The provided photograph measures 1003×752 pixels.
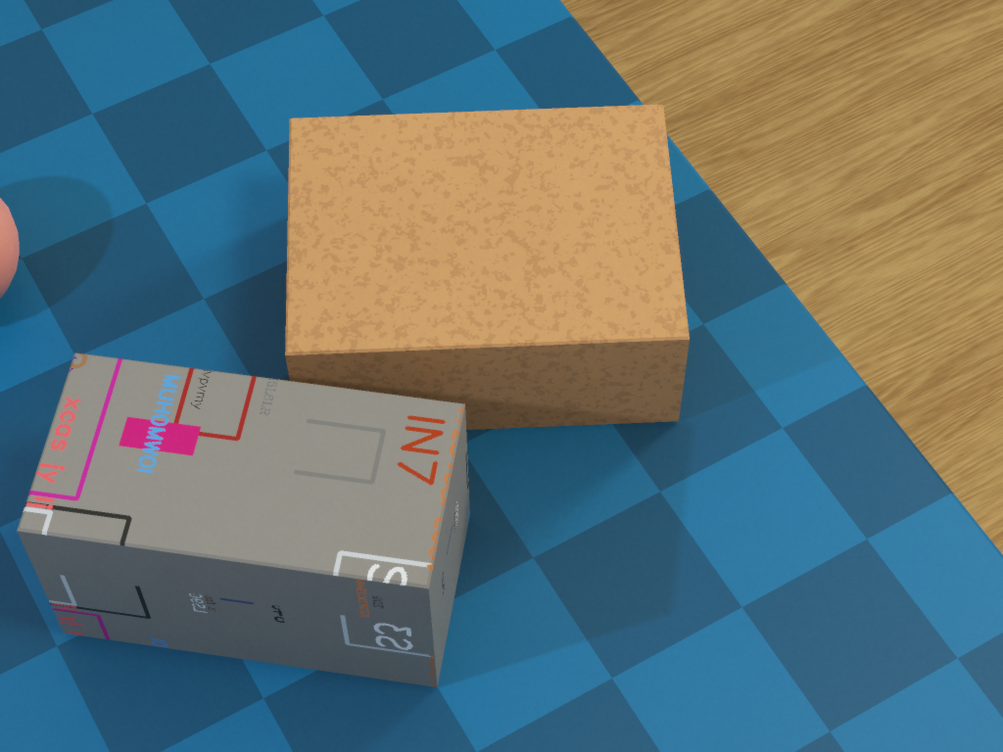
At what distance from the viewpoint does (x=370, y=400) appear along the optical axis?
2.020 feet

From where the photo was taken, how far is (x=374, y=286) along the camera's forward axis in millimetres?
663

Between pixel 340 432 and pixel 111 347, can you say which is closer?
pixel 340 432

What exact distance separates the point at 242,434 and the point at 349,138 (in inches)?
5.37

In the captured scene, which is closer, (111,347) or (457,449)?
(457,449)

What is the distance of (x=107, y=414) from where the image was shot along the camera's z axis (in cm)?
61.4

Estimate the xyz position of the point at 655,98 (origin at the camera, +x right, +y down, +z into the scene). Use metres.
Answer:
(0.146, -0.263, 1.879)

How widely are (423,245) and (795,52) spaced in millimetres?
1303

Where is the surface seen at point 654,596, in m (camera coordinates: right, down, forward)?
(0.051, 0.074, 0.661)

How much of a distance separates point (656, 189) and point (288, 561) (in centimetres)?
19.3

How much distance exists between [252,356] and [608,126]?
0.152 m

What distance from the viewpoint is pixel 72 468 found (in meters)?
0.604

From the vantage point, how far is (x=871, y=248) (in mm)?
1784

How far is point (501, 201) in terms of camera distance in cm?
68.2

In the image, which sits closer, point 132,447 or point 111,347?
point 132,447

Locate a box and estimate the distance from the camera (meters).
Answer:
(490,262), 0.668 meters

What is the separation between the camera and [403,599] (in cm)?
59.1

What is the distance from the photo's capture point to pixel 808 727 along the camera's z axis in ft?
2.086
